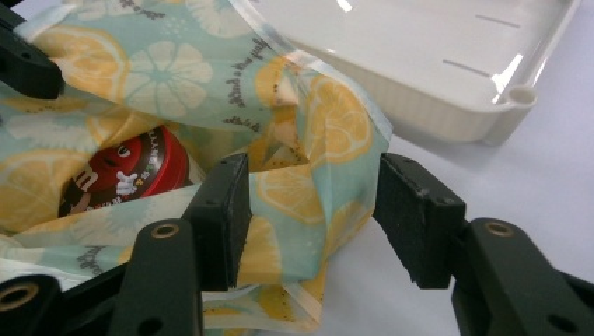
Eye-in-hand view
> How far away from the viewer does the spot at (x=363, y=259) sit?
17.3 centimetres.
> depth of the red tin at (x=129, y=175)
13.5 centimetres.
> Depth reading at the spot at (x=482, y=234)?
6.6 centimetres.
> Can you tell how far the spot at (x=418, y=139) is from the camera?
20.9 centimetres.
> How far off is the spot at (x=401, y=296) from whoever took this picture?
16.0 centimetres.
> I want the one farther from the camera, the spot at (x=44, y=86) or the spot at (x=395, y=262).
The spot at (x=395, y=262).
